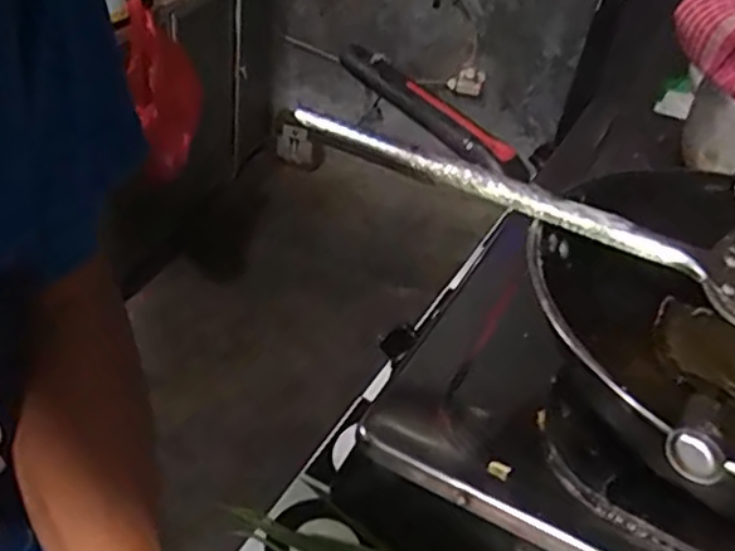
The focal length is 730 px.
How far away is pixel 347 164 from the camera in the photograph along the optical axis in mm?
2273

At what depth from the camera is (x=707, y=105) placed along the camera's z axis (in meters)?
0.669

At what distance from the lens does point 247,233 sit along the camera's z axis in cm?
211.2

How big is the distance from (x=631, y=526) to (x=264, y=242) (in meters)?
1.753

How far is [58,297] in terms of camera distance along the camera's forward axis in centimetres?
33.5

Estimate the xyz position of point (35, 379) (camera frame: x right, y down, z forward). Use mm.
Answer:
(-153, 48, 328)

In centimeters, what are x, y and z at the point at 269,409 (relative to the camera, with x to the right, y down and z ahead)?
(-22.8, 31.3, 168.6)

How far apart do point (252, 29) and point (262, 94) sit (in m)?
0.196

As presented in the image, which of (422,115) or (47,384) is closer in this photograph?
(47,384)

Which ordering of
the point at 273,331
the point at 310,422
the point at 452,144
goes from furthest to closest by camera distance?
the point at 273,331, the point at 310,422, the point at 452,144

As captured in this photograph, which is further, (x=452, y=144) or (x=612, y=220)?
(x=452, y=144)

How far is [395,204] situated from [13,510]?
6.318ft

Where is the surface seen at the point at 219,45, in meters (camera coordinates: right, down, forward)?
(-0.387, -0.601, 1.882)

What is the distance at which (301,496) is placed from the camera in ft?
1.761

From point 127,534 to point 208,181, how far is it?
1775 mm

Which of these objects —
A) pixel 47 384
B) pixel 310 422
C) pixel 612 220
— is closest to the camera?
pixel 47 384

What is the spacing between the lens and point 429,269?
2.039m

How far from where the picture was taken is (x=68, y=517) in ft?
1.073

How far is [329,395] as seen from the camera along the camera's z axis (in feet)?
5.590

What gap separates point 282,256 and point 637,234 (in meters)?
1.690

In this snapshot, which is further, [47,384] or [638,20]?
[638,20]

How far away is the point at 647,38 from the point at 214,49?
43.64 inches

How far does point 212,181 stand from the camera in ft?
6.627
